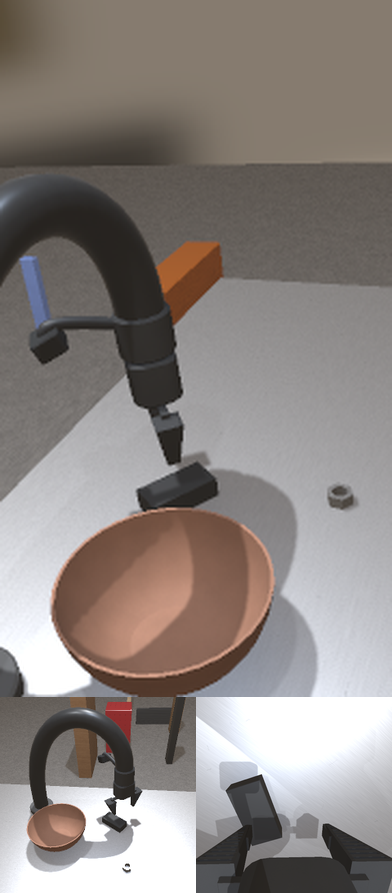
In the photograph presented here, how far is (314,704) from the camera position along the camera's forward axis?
180 millimetres

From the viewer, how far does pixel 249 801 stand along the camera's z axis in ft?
0.615

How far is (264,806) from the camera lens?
192 mm

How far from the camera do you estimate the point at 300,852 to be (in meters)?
0.253

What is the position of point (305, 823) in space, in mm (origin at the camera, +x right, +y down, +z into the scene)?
(15, 40, 234)

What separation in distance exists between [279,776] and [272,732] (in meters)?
0.052

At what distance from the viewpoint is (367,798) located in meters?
0.228

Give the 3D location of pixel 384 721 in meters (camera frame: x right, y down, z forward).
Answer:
(0.100, -0.082, 0.194)

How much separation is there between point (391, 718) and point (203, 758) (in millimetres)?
219

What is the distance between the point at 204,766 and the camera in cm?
19.2

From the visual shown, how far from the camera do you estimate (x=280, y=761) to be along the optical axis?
0.653 feet

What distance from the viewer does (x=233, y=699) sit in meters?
0.170

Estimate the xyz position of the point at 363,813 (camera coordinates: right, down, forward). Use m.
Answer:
(0.094, 0.026, 0.236)

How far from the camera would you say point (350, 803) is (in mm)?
229
